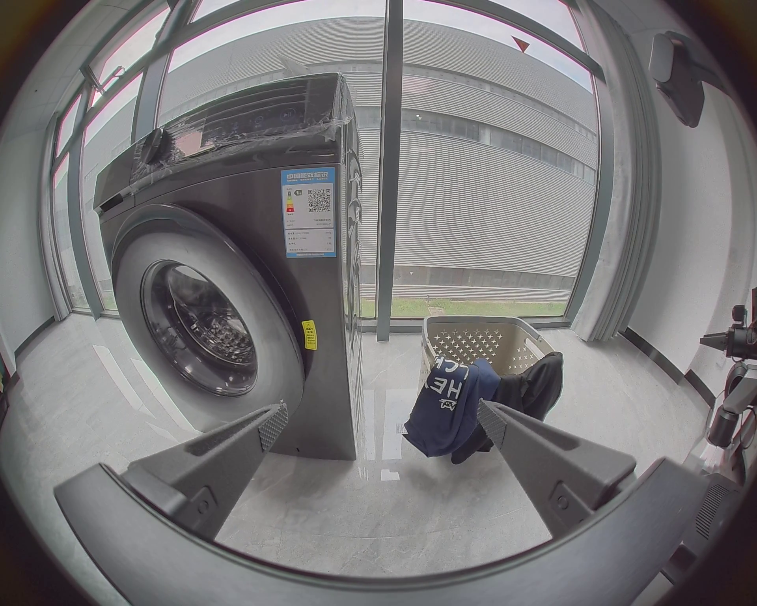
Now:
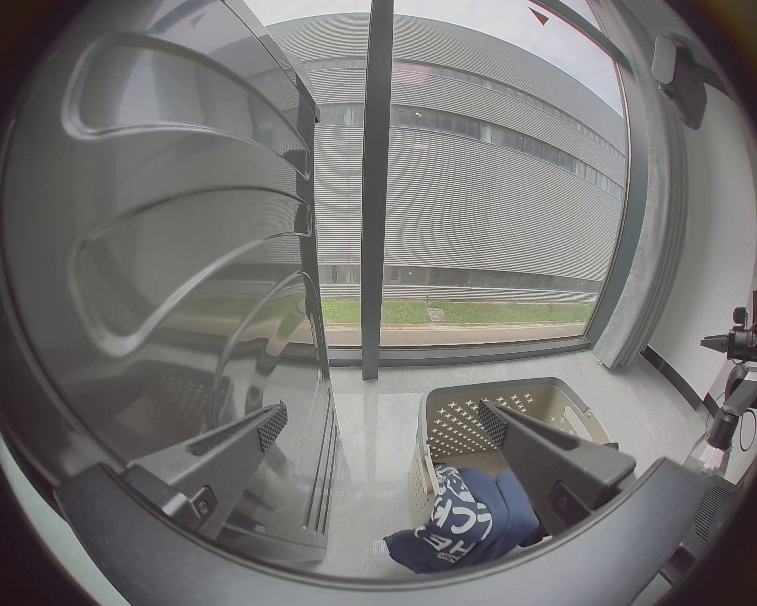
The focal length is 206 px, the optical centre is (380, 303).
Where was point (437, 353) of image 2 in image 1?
hidden
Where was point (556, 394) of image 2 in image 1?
[518, 331]
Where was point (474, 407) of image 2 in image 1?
[459, 337]
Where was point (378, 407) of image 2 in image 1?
[390, 358]
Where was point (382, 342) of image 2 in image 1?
[391, 314]
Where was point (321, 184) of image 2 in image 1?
hidden
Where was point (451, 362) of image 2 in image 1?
hidden
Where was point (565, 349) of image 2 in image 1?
[546, 325]
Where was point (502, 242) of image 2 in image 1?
[484, 234]
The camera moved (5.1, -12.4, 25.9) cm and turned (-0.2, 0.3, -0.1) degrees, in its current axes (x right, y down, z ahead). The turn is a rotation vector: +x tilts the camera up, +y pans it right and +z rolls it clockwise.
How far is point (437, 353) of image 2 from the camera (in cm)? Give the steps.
Match in image 1: hidden, so can't triangulate
Depth ≈ 94.5 cm
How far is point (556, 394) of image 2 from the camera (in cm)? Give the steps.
Match in image 1: (518, 331)
Lens distortion: too large to triangulate
Depth ≈ 37.8 cm
